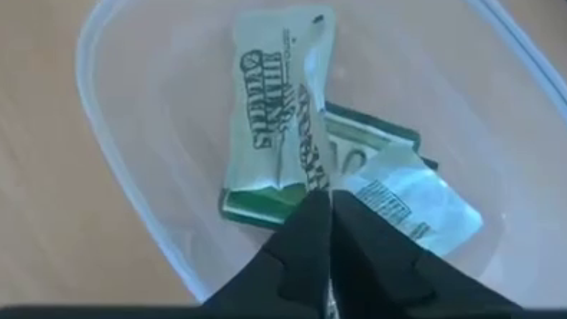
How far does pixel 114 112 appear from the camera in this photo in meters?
0.151

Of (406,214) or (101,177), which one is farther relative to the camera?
(101,177)

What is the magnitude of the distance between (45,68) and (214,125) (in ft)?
0.195

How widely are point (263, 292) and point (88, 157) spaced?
10.7cm

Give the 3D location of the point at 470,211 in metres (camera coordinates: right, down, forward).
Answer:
(0.052, 0.015, 0.130)

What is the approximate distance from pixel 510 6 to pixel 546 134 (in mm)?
46

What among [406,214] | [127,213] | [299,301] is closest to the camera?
[299,301]

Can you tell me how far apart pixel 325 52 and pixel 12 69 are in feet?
0.338

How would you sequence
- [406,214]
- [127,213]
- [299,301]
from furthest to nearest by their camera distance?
1. [127,213]
2. [406,214]
3. [299,301]

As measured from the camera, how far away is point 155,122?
0.152m

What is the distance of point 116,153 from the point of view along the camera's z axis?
150 millimetres

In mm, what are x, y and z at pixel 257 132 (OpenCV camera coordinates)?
(-8, -8, 139)

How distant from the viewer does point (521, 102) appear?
15.8 centimetres

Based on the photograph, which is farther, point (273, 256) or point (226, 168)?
point (226, 168)

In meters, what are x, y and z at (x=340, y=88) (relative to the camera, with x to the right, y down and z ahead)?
(0.019, -0.024, 0.155)

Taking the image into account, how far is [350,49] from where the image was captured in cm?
15.7

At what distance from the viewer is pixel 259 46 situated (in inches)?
5.69

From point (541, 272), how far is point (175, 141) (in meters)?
0.127

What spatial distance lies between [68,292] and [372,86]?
0.385 feet

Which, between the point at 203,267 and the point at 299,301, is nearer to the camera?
the point at 299,301

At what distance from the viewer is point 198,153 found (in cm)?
15.1

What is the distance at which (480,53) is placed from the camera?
0.520 feet

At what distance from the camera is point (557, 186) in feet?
0.512
